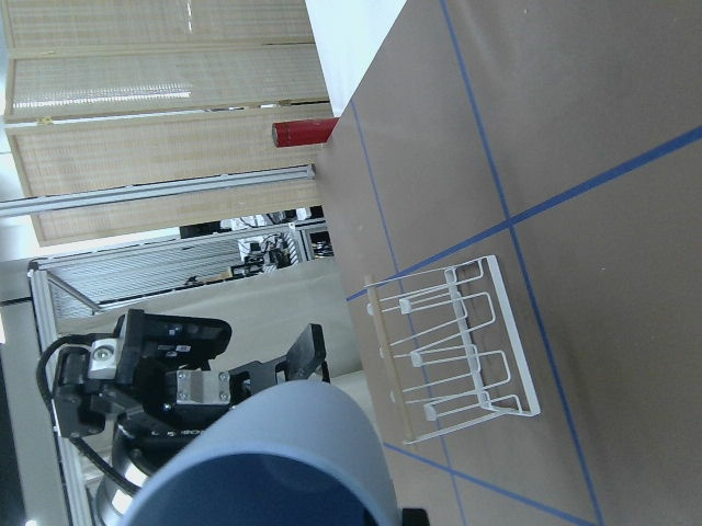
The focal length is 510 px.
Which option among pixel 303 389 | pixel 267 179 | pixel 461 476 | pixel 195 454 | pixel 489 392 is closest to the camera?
pixel 195 454

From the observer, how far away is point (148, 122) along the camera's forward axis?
5.623ft

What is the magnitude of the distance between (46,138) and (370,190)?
117.4 cm

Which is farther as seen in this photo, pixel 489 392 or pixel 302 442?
pixel 489 392

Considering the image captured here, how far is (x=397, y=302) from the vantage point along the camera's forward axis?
108.1 centimetres

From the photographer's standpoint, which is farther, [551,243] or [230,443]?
[551,243]

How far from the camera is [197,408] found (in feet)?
1.083

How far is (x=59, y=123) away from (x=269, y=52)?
0.781m

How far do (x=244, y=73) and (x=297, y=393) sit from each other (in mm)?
1896

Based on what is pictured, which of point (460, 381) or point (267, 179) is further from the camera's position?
point (267, 179)

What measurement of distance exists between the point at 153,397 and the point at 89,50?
1881 millimetres

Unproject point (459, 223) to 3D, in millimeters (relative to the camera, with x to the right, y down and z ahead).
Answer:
(167, -60, 786)

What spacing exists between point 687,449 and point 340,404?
1.513 feet

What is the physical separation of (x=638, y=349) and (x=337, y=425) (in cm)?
45.9

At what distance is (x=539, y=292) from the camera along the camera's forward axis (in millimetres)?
638

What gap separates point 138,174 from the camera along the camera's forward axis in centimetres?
173.4

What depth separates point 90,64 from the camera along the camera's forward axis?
5.917 ft

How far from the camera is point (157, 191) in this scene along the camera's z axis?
4.318 feet

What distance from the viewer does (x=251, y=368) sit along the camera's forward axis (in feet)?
1.034

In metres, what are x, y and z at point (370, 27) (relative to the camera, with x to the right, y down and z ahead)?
(0.039, -0.478, 1.035)

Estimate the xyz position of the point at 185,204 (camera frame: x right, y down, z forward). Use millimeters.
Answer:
(-594, -205, 1820)

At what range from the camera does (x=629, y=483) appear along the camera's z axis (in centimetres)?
55.7

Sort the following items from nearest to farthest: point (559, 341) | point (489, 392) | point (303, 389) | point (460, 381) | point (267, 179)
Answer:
point (303, 389) → point (559, 341) → point (489, 392) → point (460, 381) → point (267, 179)
